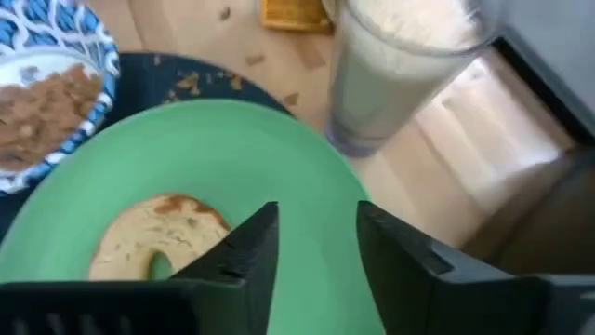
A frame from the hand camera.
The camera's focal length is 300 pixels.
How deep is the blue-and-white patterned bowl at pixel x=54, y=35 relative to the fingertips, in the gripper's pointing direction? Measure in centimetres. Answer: The blue-and-white patterned bowl at pixel x=54, y=35: 20 centimetres.
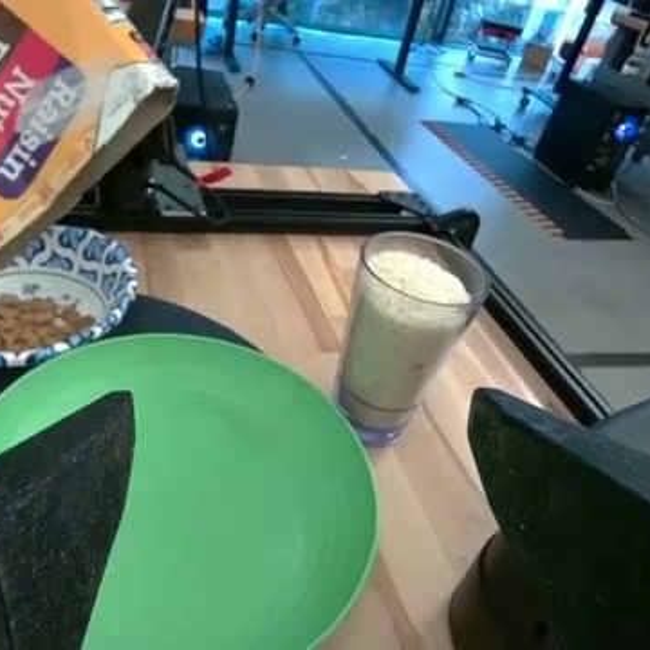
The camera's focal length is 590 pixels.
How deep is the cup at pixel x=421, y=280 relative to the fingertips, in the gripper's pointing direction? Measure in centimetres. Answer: The cup at pixel x=421, y=280: 28 centimetres.
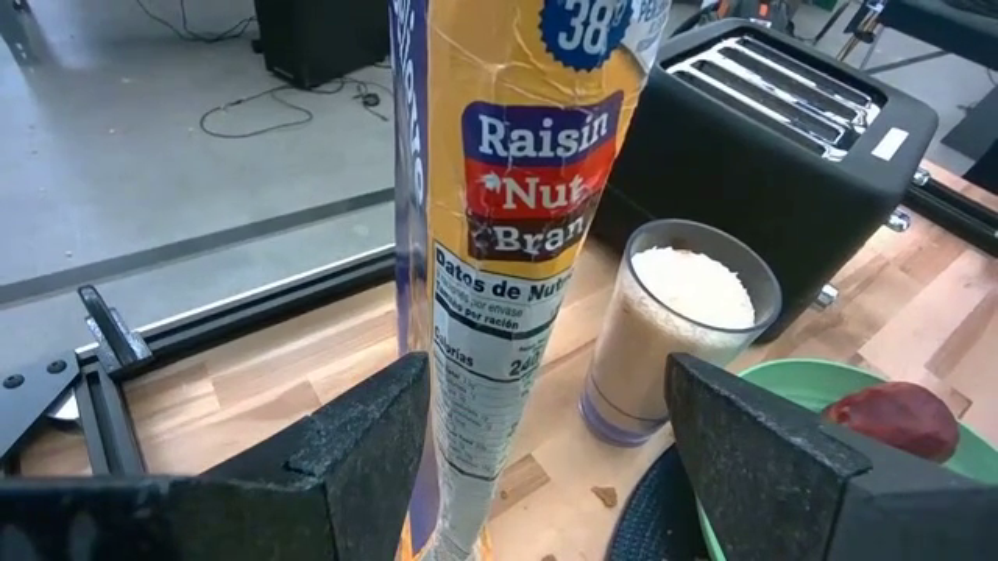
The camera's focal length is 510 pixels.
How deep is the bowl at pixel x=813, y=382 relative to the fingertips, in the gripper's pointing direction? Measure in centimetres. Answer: The bowl at pixel x=813, y=382: 24 centimetres.
